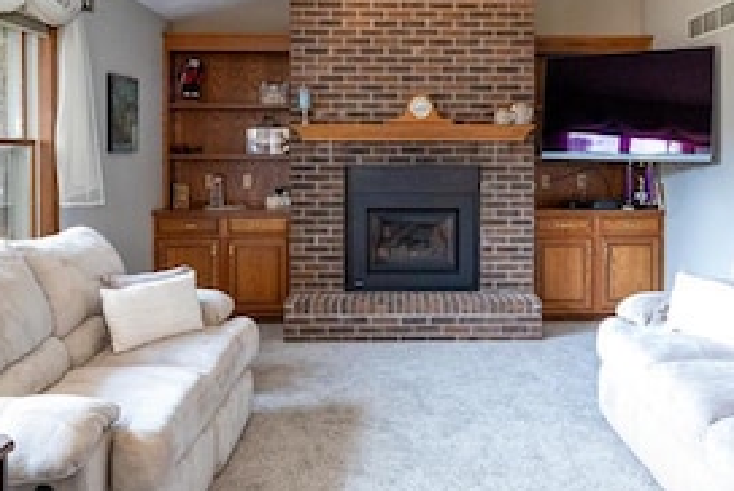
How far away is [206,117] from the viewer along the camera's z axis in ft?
20.7

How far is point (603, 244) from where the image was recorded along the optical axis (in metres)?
5.69

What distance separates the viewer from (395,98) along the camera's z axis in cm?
559

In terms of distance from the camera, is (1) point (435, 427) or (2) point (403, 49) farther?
(2) point (403, 49)

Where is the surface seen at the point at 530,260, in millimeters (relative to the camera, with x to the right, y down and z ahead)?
(1229, 95, 5612)

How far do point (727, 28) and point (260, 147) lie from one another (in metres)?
3.53

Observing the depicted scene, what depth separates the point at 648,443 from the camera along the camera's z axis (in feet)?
9.85

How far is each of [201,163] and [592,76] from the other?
10.5ft

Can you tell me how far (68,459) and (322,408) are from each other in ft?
6.02

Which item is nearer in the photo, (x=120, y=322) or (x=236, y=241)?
(x=120, y=322)

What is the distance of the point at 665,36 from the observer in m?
5.49

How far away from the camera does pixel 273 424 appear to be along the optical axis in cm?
372

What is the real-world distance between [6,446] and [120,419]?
47 centimetres

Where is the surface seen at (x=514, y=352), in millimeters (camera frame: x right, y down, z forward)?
(963, 670, 4928)

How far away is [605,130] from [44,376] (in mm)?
3908

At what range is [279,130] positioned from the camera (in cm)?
609

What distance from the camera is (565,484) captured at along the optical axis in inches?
120

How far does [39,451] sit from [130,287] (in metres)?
1.39

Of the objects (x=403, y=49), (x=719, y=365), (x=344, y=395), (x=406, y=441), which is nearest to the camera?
(x=719, y=365)

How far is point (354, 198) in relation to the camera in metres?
5.66

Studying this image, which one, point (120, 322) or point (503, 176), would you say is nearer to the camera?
point (120, 322)

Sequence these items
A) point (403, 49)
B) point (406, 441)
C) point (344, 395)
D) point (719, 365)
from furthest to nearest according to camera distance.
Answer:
point (403, 49), point (344, 395), point (406, 441), point (719, 365)

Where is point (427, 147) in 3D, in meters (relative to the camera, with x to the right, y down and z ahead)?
(0.47, -0.75, 5.62)
